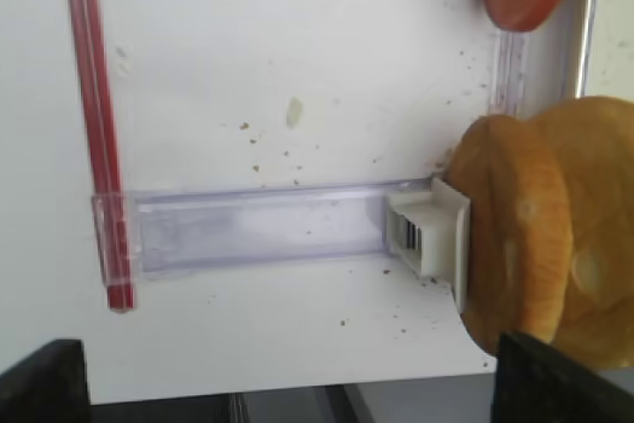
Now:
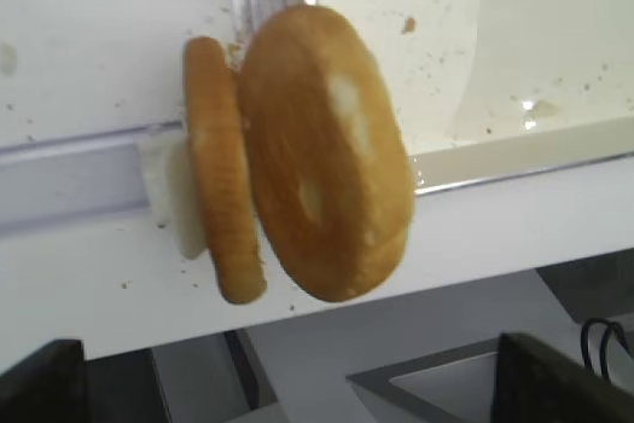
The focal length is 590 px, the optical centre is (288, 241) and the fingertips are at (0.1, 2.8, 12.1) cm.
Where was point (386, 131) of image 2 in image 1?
out of view
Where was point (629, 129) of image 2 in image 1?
out of view
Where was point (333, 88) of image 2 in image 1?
out of view
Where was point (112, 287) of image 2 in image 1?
[332, 323]
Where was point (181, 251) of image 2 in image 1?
[458, 307]
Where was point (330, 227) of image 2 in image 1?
[613, 302]
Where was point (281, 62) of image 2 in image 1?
[579, 146]
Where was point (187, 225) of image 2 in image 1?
[463, 281]
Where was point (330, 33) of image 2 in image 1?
out of view
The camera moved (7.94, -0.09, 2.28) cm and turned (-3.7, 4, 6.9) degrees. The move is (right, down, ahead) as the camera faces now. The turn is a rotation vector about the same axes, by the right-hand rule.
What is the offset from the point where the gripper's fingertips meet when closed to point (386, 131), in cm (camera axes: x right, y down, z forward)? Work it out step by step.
Same point in image 1: out of view, so can't triangulate
Estimated depth ~ 15.5 cm
Right of the camera = (x - centre x) * depth / focal length = (386 - 288) * 15.5 / 590 = 2.6 cm
Down from the camera = (y - centre y) * depth / focal length = (131 - 241) * 15.5 / 590 = -2.9 cm
Offset = (right, down, depth) - fingertips = (2.6, -2.9, 15.5) - (0.1, 2.8, 12.1) = (2.5, -5.7, 3.4) cm
Would closing now pinch that exact spot? no
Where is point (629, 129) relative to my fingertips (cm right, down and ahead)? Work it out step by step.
Same point in image 1: out of view, so can't triangulate
Estimated depth ~ 26.6 cm
Right of the camera ~ 15.2 cm
Down from the camera ~ -5.0 cm
Offset = (right, down, depth) - fingertips = (15.2, -5.0, 26.6) - (0.1, 2.8, 12.1) = (15.1, -7.8, 14.5) cm
Would closing now pinch that exact spot? no
